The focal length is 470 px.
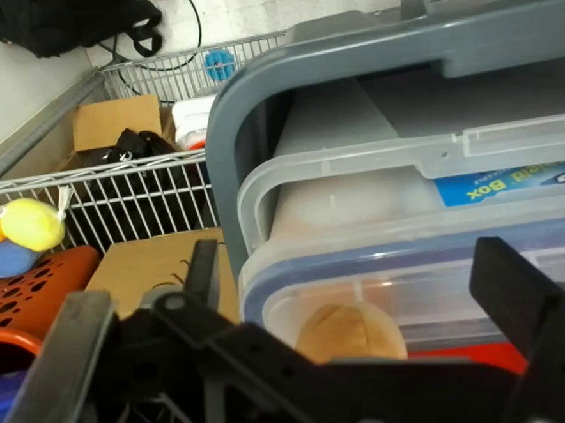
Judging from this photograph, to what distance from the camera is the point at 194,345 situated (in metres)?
0.096

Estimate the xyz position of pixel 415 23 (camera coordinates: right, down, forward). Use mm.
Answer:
(69, -98, 247)

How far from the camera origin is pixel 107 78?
1.242 meters

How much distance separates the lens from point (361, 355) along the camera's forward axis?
0.611ft

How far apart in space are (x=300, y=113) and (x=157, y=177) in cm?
27.8

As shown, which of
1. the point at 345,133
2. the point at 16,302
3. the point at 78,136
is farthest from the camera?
the point at 78,136

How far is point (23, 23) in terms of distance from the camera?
0.848 m

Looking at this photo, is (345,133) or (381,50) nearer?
(381,50)

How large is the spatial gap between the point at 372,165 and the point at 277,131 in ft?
0.478

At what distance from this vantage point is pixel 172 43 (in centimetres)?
123.9

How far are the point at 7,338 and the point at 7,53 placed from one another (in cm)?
68.4

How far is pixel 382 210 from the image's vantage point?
0.890ft

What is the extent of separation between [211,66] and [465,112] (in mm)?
932

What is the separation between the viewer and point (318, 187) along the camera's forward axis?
0.303 meters

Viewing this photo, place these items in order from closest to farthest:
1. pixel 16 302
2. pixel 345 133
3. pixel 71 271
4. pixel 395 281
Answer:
pixel 395 281, pixel 345 133, pixel 16 302, pixel 71 271

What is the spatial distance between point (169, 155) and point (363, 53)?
413mm

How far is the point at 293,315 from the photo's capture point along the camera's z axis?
252mm

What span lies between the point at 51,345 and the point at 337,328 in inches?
4.86

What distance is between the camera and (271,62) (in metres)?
0.255

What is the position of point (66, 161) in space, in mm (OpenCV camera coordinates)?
(-462, -108, 987)

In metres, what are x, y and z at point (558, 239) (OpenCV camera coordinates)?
(0.130, 0.013, 0.226)

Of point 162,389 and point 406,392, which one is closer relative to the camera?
point 406,392

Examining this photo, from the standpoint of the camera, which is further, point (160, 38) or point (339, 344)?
point (160, 38)
